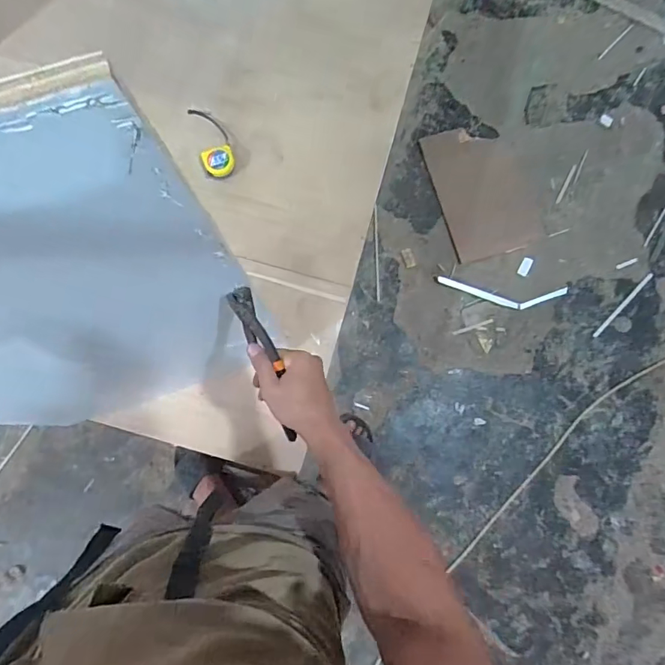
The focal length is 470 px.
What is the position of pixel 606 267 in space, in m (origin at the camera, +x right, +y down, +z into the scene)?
(0.831, -0.198, 1.416)

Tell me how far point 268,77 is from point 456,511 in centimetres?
123.8

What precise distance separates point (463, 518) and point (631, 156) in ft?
4.045

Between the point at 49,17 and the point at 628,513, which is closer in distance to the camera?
the point at 49,17

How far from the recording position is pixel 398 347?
1.373m

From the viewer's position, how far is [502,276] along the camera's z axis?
1.423 meters

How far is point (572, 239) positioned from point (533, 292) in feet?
0.657

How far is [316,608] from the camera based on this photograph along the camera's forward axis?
0.440 metres

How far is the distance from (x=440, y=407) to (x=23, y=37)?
4.433ft

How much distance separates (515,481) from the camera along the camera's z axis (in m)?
1.325

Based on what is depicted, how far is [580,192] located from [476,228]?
35.3cm

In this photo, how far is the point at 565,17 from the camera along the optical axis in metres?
1.521

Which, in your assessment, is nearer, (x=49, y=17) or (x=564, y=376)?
(x=49, y=17)

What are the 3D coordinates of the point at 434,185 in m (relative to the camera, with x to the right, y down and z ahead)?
(0.317, -0.457, 1.447)

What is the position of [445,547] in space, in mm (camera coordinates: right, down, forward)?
(309, 586, 1276)

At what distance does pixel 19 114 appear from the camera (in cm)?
22.4

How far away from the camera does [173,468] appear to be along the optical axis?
130.2 cm

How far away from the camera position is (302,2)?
114.3 centimetres

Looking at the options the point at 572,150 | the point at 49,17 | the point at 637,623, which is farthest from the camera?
the point at 572,150

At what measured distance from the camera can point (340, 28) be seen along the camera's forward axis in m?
1.146

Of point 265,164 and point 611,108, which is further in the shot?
point 611,108

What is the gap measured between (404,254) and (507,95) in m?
0.633

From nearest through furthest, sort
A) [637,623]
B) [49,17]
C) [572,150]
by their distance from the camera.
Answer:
[49,17] → [637,623] → [572,150]
